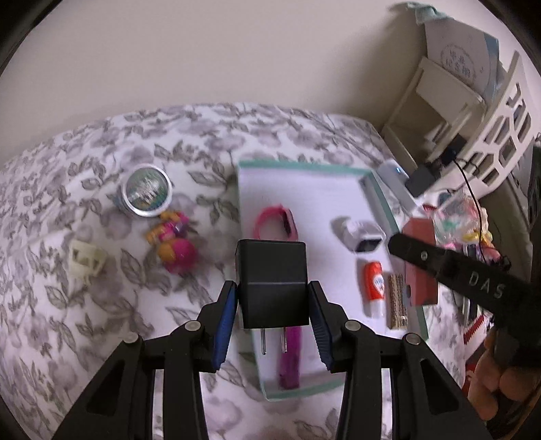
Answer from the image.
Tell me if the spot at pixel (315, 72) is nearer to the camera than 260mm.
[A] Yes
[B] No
[B]
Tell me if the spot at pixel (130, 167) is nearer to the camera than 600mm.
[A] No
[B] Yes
[B]
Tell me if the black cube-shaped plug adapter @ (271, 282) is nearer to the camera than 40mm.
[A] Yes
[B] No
[B]
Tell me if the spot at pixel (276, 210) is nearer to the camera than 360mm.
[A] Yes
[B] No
[A]
